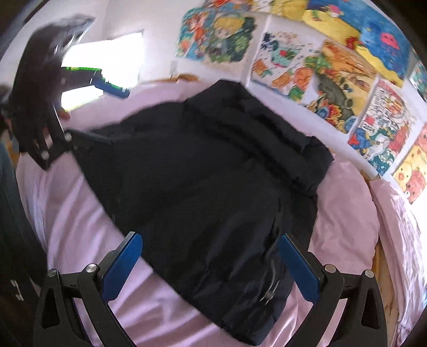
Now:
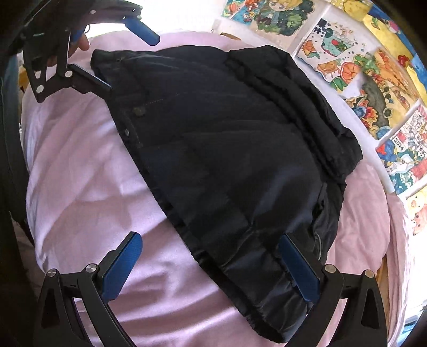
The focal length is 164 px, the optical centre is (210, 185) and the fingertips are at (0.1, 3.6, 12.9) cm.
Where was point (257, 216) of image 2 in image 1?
[212, 259]
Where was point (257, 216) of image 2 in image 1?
[212, 259]
